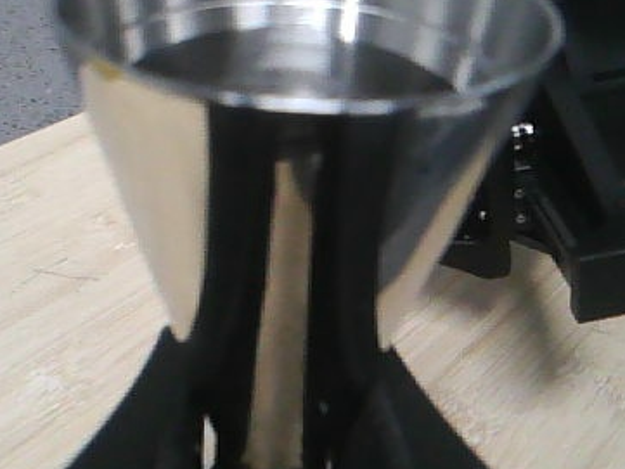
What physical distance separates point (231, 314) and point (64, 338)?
0.580 ft

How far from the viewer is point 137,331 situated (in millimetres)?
248

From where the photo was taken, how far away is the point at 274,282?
7.6cm

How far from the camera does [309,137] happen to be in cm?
6.3

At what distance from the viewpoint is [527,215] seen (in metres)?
0.228

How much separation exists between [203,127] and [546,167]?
17.3 centimetres

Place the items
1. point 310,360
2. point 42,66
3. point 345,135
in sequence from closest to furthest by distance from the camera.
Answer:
point 345,135, point 310,360, point 42,66

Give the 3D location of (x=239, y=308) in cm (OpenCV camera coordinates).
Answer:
(-0.7, 0.7, 7.9)

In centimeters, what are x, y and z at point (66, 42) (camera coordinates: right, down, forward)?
(-2.1, -1.7, 7.3)

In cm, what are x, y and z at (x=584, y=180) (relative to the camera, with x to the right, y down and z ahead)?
(6.5, -1.3, 20.8)

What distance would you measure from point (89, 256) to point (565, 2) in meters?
0.162

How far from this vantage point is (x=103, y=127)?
0.074m

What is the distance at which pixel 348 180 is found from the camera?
6.7cm

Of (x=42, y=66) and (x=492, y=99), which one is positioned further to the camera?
(x=42, y=66)

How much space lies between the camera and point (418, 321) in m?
0.263

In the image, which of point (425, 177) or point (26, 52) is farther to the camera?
point (26, 52)

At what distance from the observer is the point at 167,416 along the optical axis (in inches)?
3.36

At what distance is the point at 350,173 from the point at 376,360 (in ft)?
0.097

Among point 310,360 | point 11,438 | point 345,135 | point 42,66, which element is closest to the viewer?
point 345,135

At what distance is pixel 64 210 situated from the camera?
288 mm

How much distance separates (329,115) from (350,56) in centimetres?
4.4

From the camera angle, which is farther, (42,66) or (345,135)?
(42,66)
